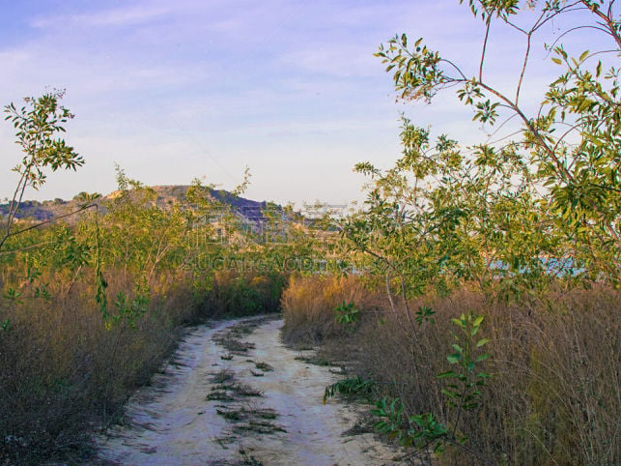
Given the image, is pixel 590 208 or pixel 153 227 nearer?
pixel 590 208

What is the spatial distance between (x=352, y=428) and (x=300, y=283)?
1333 cm

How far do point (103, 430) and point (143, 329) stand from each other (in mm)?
4283

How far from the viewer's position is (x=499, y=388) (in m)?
4.76

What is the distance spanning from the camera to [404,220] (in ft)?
21.8

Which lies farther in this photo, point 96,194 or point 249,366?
point 249,366

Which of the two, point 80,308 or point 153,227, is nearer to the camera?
point 80,308

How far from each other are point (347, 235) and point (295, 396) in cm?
336

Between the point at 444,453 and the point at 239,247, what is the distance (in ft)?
62.9

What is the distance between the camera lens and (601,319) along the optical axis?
453 cm

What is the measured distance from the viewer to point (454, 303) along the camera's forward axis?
24.6 ft

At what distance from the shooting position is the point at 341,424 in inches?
273

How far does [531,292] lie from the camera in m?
5.51

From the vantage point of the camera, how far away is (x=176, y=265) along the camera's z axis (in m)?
19.3

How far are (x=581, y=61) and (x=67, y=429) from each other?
5221mm

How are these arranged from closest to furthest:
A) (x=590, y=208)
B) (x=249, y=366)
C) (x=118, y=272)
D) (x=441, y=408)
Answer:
(x=590, y=208) < (x=441, y=408) < (x=249, y=366) < (x=118, y=272)

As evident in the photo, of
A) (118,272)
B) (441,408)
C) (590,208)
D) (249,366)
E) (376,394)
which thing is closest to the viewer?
(590,208)

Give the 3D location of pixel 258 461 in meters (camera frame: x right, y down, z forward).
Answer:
(-0.48, 2.11, 5.40)

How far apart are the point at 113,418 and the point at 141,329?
3.64m

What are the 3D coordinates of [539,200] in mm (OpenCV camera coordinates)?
(2047, -289, 5323)

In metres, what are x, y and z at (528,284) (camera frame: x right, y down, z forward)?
(2.17, 0.52, 5.92)

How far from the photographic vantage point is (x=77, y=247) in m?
5.67

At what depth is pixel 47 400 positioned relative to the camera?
4.93m
